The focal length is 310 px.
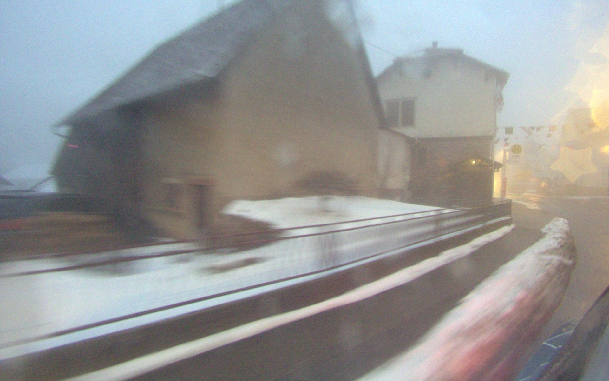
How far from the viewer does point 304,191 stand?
281 inches

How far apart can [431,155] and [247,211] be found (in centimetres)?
1883

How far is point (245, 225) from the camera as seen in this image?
6316 mm

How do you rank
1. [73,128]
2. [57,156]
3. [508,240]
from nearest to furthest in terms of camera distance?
[508,240] < [73,128] < [57,156]

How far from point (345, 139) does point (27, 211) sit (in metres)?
9.80

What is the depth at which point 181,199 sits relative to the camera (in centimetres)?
940

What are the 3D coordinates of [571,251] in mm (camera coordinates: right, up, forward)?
(6472, -1480, 7526)

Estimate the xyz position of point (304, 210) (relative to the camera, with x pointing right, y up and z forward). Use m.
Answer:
(0.10, -0.58, 7.86)

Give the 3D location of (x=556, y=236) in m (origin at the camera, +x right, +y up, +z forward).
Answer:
(7.35, -1.37, 9.05)

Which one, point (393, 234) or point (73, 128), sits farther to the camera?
point (73, 128)

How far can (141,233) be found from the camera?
935cm

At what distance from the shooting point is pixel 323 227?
6745 millimetres

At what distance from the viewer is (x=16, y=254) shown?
4364 millimetres

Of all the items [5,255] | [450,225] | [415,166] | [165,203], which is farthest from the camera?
[415,166]

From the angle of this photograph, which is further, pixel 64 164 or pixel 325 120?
pixel 64 164

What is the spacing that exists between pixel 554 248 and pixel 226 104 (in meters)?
8.70

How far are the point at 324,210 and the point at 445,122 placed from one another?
59.4ft

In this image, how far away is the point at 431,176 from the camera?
23012 millimetres

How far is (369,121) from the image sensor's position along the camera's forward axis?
1371 cm

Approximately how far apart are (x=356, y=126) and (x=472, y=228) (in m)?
6.03

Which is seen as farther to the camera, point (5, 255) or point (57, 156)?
point (57, 156)

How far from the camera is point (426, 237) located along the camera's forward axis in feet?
22.0

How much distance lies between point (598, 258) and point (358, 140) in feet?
26.8
